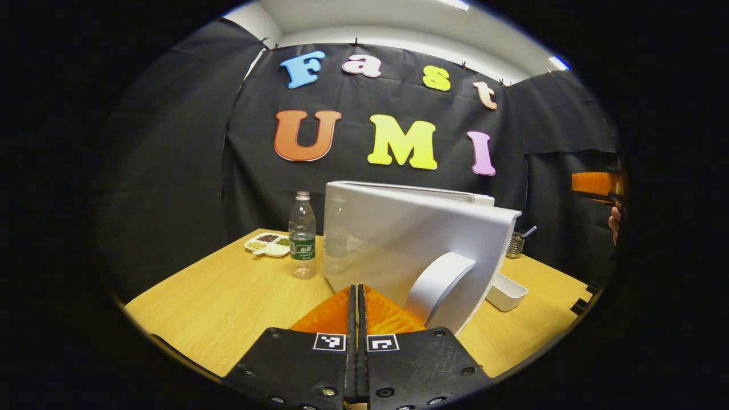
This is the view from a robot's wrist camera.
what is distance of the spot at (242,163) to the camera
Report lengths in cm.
67.2 centimeters
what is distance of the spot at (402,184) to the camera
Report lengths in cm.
83.4 centimeters
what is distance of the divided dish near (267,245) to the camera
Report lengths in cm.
50.0 centimeters
